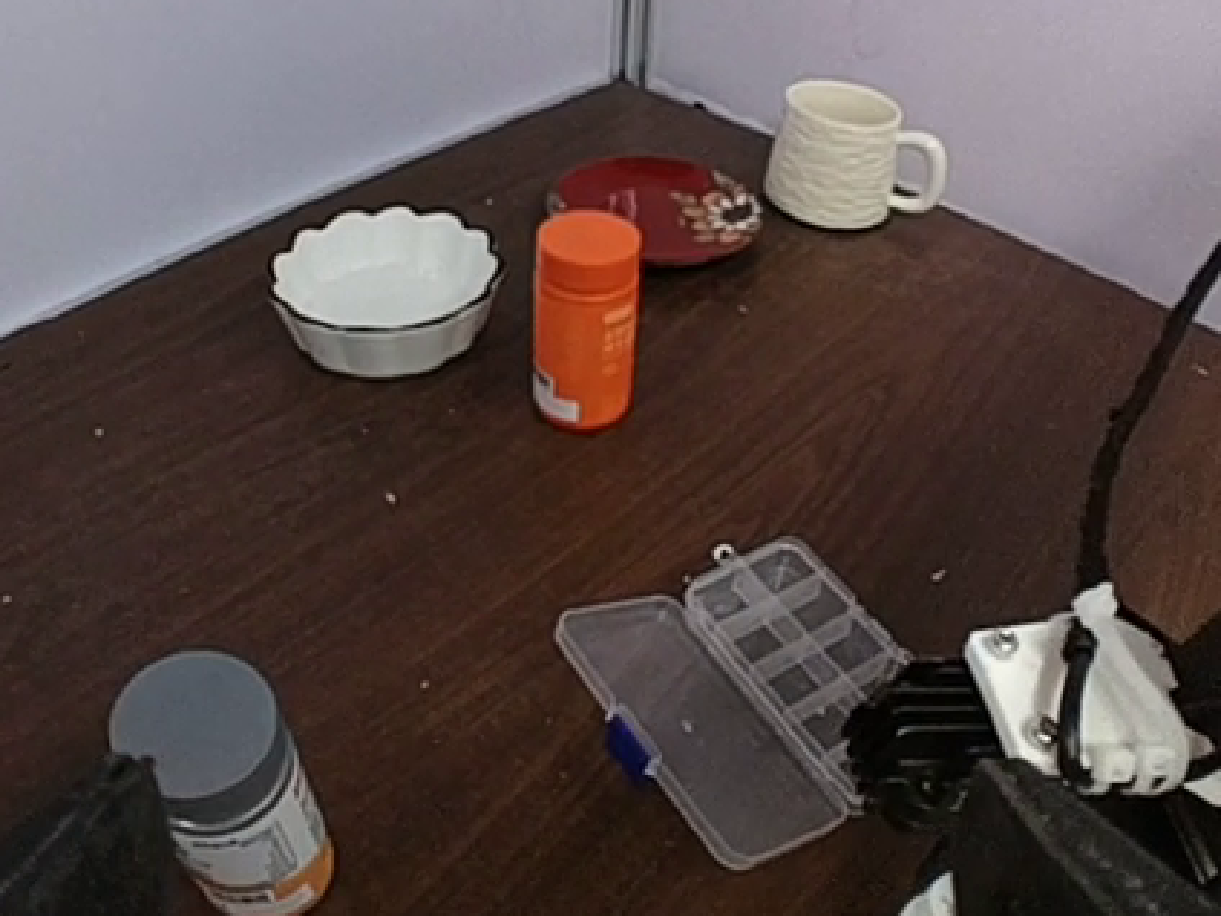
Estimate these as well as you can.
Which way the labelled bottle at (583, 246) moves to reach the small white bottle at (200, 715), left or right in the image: left.
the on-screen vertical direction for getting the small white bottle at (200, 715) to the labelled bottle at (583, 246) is up
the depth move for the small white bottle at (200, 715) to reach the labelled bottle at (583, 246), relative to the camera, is farther
